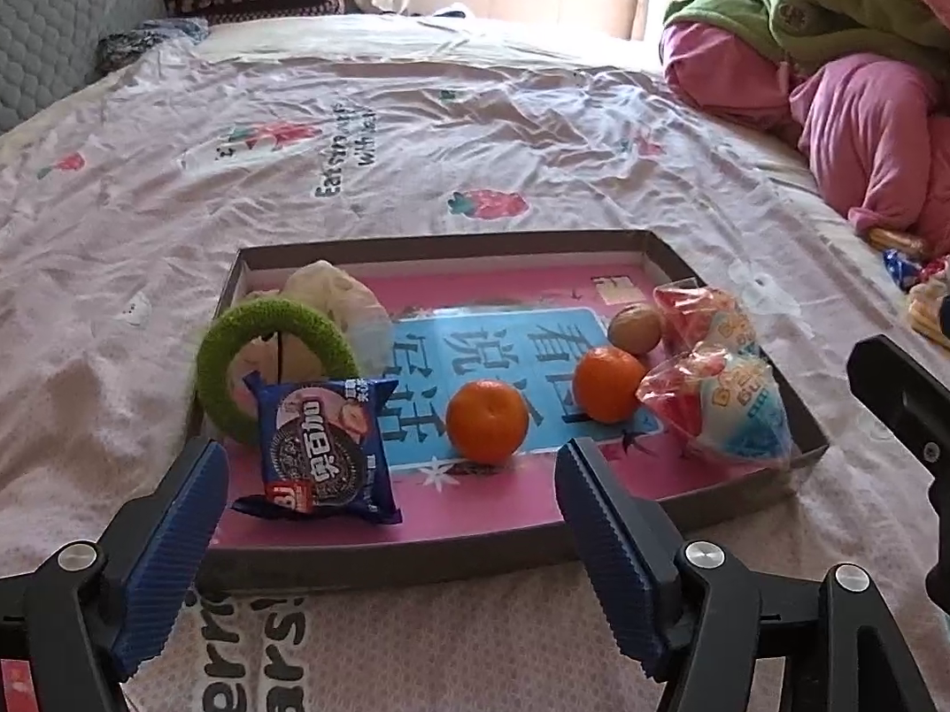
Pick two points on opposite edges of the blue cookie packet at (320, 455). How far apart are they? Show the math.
Physical span ≈ 5.7 cm
Endpoints: (317, 517), (324, 380)
Span in the image = sqrt((324 - 317)^2 + (517 - 380)^2) = 137 px
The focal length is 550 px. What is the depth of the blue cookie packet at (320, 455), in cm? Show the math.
Depth = focal length * physical span / span in the image = 550 * 5.7 / 137 = 22.9 cm
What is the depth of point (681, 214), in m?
0.479
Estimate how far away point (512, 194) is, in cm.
50.1
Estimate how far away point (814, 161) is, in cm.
58.3
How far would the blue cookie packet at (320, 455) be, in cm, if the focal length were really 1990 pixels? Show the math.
Depth = focal length * physical span / span in the image = 1990 * 5.7 / 137 = 82.8 cm
